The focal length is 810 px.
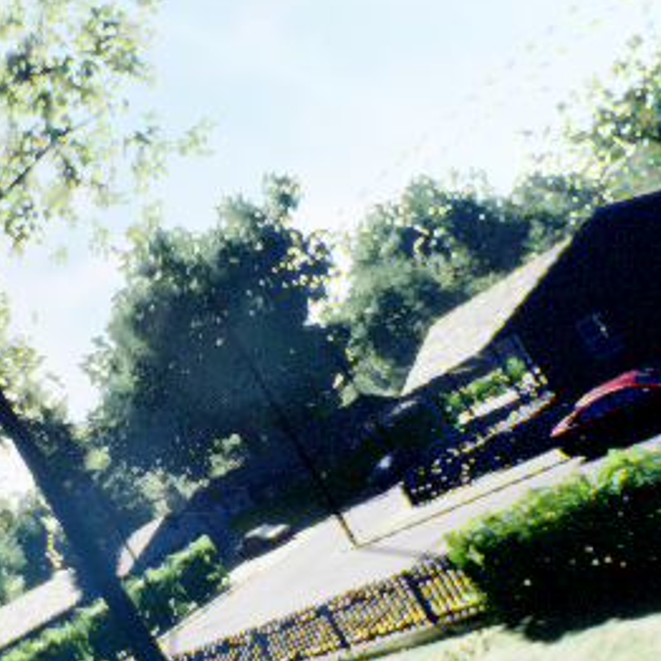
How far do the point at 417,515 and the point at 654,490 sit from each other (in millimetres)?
20110

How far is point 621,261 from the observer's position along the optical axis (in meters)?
31.4

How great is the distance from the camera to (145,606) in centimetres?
4104

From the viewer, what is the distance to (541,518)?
13.6 m

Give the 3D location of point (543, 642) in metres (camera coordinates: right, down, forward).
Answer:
(3.19, 4.87, 12.71)

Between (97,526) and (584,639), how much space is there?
66491mm

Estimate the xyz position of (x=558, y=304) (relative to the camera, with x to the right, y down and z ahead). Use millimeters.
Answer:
(8224, -730, 32817)

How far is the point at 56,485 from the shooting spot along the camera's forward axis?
756 inches

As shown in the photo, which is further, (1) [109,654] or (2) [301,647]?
(1) [109,654]

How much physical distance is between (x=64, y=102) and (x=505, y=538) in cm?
1249

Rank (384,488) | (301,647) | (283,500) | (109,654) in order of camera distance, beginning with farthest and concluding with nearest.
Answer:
(283,500) > (384,488) > (109,654) > (301,647)

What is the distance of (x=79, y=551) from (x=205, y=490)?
54.9 metres

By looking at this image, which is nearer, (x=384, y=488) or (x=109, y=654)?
(x=109, y=654)

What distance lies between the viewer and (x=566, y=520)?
13320 mm

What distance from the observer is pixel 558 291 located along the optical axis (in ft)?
107

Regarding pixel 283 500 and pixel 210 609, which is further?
pixel 283 500

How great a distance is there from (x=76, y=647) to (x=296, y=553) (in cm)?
1246

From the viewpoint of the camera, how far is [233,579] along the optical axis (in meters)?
47.5

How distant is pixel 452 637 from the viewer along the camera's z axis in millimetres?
15168

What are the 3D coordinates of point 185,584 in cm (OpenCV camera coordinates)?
(-830, 1442, 4355)

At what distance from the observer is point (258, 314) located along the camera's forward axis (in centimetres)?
7776

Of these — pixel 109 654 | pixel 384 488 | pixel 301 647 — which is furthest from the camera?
pixel 384 488

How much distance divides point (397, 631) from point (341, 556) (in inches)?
629
